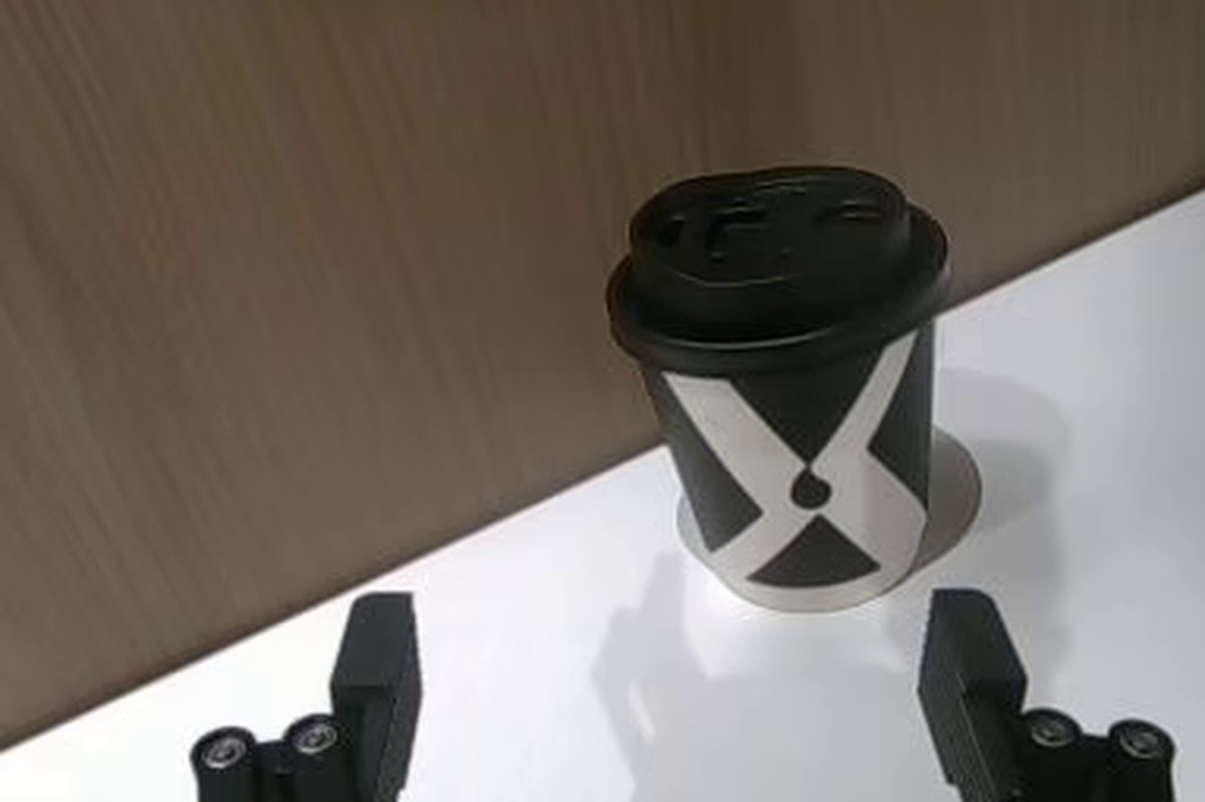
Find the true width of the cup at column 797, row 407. 7.1 cm
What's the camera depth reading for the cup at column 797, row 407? 30.1 cm
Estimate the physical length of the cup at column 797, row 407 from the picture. 12.1 cm
